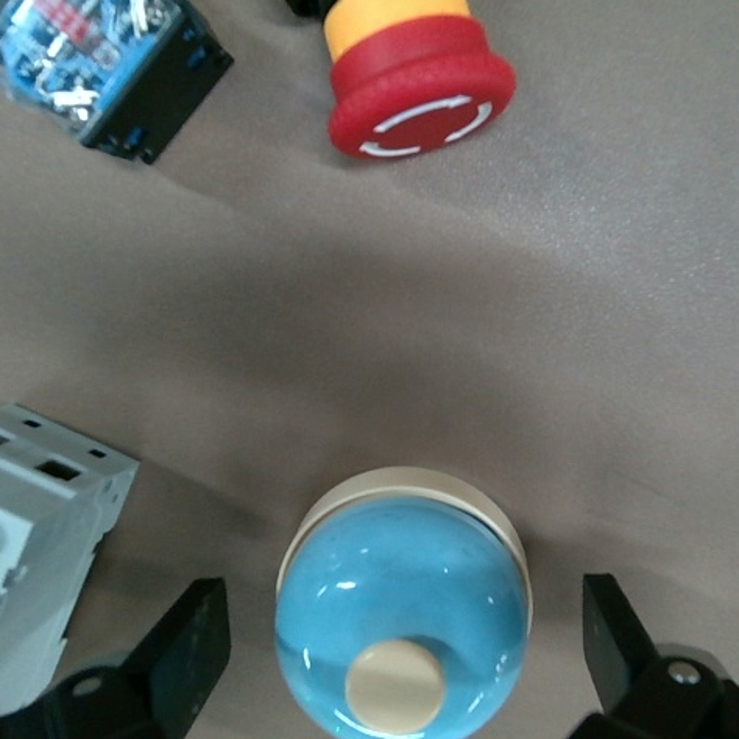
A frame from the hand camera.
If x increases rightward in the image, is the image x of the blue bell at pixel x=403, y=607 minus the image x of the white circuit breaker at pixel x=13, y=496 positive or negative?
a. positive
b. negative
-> a
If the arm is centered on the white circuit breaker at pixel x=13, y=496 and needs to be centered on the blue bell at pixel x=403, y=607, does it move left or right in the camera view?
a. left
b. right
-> b
